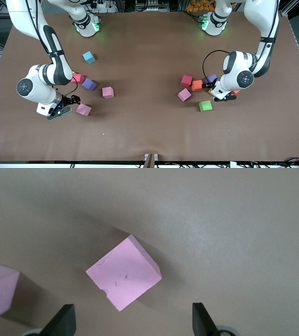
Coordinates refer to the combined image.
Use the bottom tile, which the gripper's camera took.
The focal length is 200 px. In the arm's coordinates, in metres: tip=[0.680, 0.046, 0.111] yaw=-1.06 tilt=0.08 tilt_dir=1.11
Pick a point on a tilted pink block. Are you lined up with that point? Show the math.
Tilted pink block: at (124, 272)
Going straight down, the gripper lands at: (139, 286)
Gap right in the image ≈ -0.016 m
Gap up in the image ≈ 0.016 m
Image right, in the arm's axes = (cos(yaw), sin(yaw)) = (cos(-1.06), sin(-1.06)) = (0.489, -0.872)
Image up, in the arm's axes = (-sin(yaw), cos(yaw)) = (0.872, 0.489)
Move = gap right × image right + gap up × image up = -0.016 × (0.489, -0.872) + 0.016 × (0.872, 0.489) = (0.006, 0.022) m
Goal = tip + move = (0.680, 0.046) + (0.006, 0.022) = (0.686, 0.068) m
Distance to move = √(0.006² + 0.022²) = 0.023 m
Lined up (within 0.02 m)? 0.023 ≥ 0.02, so no
